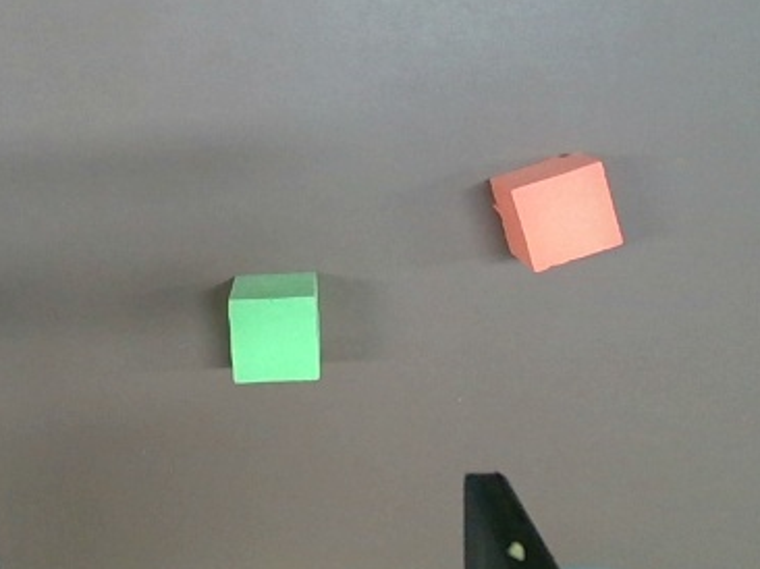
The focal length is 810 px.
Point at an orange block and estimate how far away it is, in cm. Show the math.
Position in the image: (553, 202)
Endpoints: (505, 228), (609, 193)
Size in the image = sqrt((609 - 505)**2 + (228 - 193)**2) = 110 px
Physical size ~ 7.1 cm
Depth = focal length * physical size / size in the image = 810 * 7.1 / 110 = 52.3 cm
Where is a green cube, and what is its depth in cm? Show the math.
Position in the image: (270, 306)
Endpoints: (272, 274), (276, 380)
Size in the image = sqrt((276 - 272)**2 + (380 - 274)**2) = 106 px
Physical size ~ 7.6 cm
Depth = focal length * physical size / size in the image = 810 * 7.6 / 106 = 58.1 cm
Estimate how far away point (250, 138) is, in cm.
58.0
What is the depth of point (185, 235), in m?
0.59
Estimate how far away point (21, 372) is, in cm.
61.3
